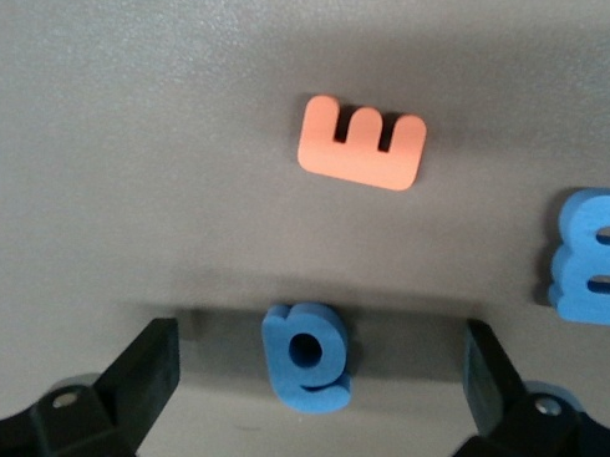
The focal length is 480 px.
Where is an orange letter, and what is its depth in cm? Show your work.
Pixel: (362, 145)
Edge pixels: (301, 130), (421, 157)
Size in the image = √((421 - 301)² + (157 - 130)²) = 123 px
Physical size ≈ 3.2 cm
Depth = focal length × physical size / size in the image = 480 × 3.2 / 123 = 12.5 cm
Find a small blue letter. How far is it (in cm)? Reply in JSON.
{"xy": [308, 355], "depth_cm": 14.6}
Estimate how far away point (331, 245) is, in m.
0.141
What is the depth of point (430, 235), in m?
0.138
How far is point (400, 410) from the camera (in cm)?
15.1
